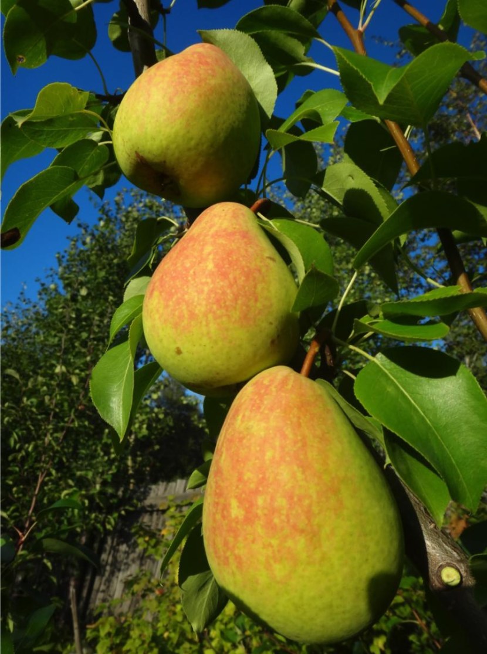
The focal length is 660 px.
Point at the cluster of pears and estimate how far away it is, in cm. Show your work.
Location: (242, 346)
Opposite edges: (164, 62), (334, 639)
Apparent size = sqrt((334 - 164)**2 + (639 - 62)**2) = 602 px
Real size ~ 23.5 cm
Depth = focal length * real size / apparent size = 660 * 23.5 / 602 = 25.8 cm
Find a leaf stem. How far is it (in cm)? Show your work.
Location: (344, 300)
Opposite edges: (331, 330), (356, 270)
Apparent size = sqrt((356 - 331)**2 + (330 - 270)**2) = 65 px
Real size ~ 2.9 cm
Depth = focal length * real size / apparent size = 660 * 2.9 / 65 = 29.4 cm
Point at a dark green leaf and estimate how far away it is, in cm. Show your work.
Location: (116, 381)
Opposite edges: (108, 423), (138, 316)
Apparent size = sqrt((138 - 108)**2 + (423 - 316)**2) = 111 px
Real size ~ 5.2 cm
Depth = focal length * real size / apparent size = 660 * 5.2 / 111 = 30.9 cm
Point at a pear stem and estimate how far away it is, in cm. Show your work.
Location: (315, 351)
Opposite edges: (308, 376), (328, 329)
Apparent size = sqrt((328 - 308)**2 + (376 - 329)**2) = 51 px
Real size ~ 2.1 cm
Depth = focal length * real size / apparent size = 660 * 2.1 / 51 = 27.2 cm
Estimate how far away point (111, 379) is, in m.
0.314
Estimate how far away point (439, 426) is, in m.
0.241
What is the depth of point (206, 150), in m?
0.292
